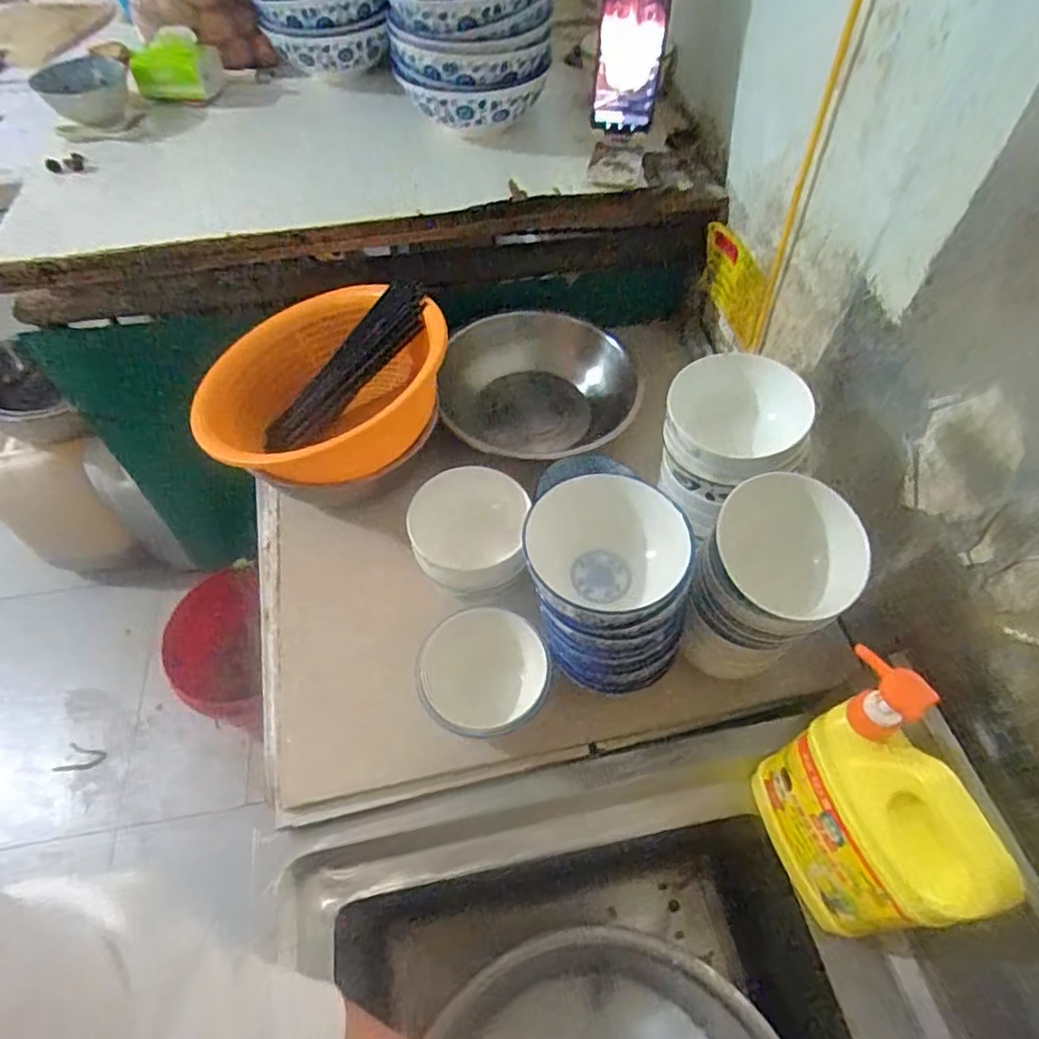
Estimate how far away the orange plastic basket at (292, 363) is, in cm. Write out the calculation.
Edges: (193, 396), (437, 395)
Physical size ≈ 28.2 cm
Apparent size = sqrt((437 - 193)^2 + (396 - 395)^2) = 244 px
Focal length ≈ 630 px
Depth = focal length * physical size / apparent size = 630 * 28.2 / 244 = 72.8 cm
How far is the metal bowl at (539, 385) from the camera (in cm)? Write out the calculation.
Edges: (438, 385), (642, 385)
Physical size ≈ 26.9 cm
Apparent size = 642 - 438 = 204 px
Depth = focal length * physical size / apparent size = 630 * 26.9 / 204 = 83.1 cm
